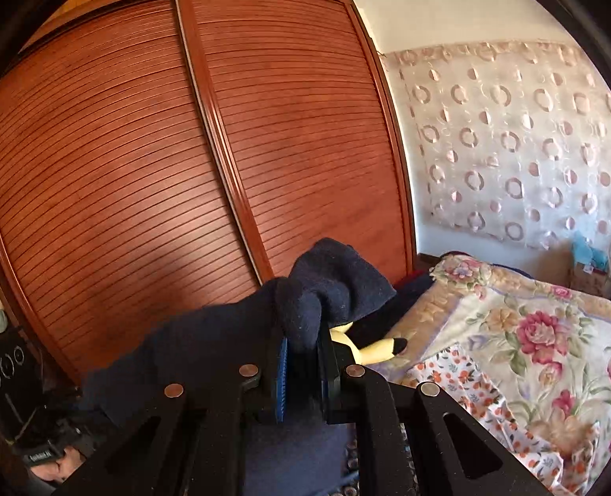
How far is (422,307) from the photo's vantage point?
0.83 meters

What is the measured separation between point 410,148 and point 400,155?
0.99 m

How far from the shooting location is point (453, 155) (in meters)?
1.48

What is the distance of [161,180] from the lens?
50.7 cm

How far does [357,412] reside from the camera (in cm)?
5.9

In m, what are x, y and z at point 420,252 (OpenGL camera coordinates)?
(1.089, -0.031, -2.172)

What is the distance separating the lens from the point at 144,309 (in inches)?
20.75

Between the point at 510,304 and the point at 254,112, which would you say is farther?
the point at 510,304

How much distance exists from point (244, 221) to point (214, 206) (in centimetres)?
9.2

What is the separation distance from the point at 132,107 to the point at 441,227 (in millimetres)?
2129

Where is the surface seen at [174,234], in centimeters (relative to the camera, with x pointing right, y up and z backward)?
(-32.3, 3.6, -55.2)

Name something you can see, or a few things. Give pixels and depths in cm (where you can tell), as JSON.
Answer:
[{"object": "wardrobe doors", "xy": [184, 170], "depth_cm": 53.6}, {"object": "curtain", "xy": [512, 143]}]

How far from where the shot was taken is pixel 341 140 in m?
0.76

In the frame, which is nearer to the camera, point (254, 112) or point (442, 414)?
point (442, 414)

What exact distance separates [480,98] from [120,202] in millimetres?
1908

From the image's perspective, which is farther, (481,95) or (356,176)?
(481,95)

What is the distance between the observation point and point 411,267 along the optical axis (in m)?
1.14

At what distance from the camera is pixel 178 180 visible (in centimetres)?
53.2
